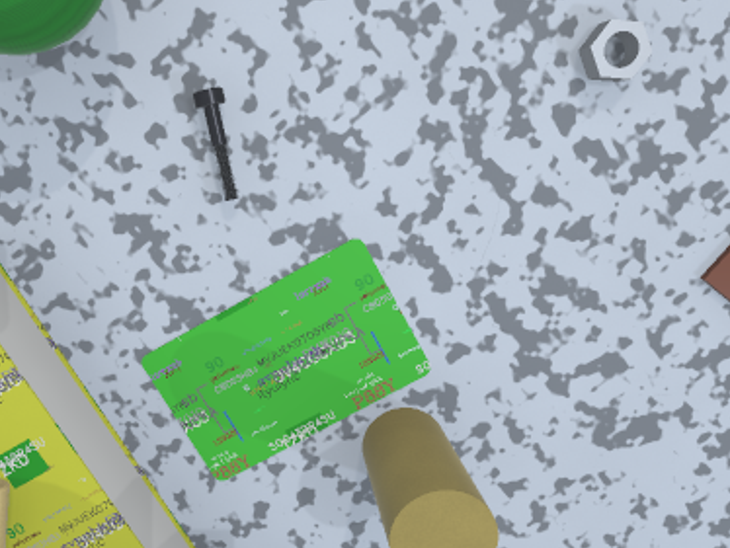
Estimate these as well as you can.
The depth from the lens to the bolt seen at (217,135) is 20.2 cm.
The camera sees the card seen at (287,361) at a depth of 22.5 cm.
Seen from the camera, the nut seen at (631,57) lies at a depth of 21.7 cm.
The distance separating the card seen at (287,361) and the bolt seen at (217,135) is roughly 7.9 cm.
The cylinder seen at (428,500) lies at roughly 17.9 cm from the camera.
